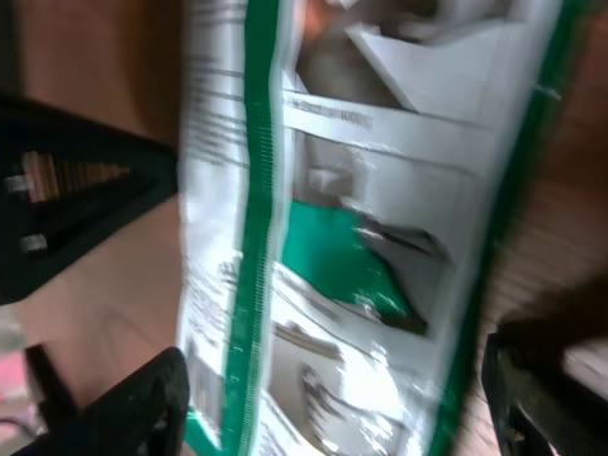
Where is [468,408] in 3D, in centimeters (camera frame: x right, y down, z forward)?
(4.1, 4.6, 10.1)

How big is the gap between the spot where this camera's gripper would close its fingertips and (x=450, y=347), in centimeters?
3.3

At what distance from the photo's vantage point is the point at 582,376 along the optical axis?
0.081 metres

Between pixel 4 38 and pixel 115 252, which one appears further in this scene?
pixel 4 38

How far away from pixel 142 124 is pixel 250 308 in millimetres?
112

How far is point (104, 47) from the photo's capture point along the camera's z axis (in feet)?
0.750

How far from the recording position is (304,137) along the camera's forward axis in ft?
0.416

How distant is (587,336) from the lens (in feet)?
0.259

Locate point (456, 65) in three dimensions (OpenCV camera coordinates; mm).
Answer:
(34, -36, 89)

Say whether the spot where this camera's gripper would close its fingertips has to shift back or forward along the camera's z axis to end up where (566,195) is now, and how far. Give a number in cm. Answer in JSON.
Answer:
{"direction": "back", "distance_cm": 1.7}

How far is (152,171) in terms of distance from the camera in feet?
0.564

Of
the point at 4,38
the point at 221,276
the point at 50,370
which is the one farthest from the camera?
the point at 50,370

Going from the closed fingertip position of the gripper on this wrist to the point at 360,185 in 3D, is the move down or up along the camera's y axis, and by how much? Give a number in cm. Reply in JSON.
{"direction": "up", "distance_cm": 4.6}

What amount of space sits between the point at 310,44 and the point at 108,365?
0.298 metres

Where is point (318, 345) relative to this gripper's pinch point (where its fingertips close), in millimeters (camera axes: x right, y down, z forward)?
(0, 5, 43)

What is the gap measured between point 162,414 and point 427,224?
0.072m

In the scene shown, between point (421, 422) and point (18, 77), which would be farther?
point (18, 77)

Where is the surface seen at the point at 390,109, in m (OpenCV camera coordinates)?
(0.022, -0.030, 0.103)

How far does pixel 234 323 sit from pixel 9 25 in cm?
36.2

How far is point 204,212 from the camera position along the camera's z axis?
174 mm

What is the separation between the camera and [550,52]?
76 millimetres

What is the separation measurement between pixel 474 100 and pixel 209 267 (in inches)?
5.04

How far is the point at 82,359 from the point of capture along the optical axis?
1.223ft

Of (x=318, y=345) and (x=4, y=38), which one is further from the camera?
(x=4, y=38)

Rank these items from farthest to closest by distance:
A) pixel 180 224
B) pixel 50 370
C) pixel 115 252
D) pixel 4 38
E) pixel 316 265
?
pixel 50 370 → pixel 4 38 → pixel 115 252 → pixel 180 224 → pixel 316 265

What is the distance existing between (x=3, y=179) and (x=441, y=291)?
13.6cm

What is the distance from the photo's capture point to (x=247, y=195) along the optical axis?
0.152 meters
